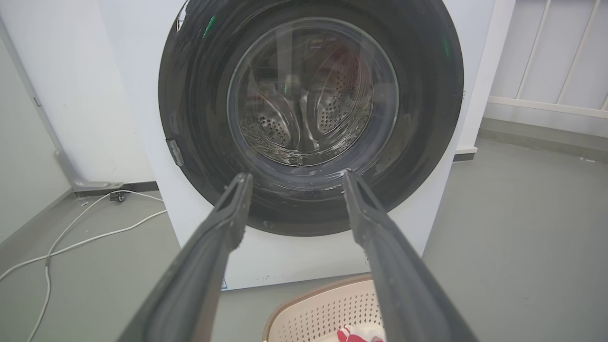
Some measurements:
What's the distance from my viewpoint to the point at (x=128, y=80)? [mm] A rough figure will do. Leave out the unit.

353

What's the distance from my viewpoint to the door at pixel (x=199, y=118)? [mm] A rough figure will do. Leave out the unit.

376

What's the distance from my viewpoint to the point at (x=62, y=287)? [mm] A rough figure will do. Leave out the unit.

662

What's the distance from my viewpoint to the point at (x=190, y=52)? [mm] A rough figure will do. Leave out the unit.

325

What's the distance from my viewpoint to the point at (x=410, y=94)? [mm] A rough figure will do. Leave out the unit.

395

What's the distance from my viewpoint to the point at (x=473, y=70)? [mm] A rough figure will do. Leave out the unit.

408

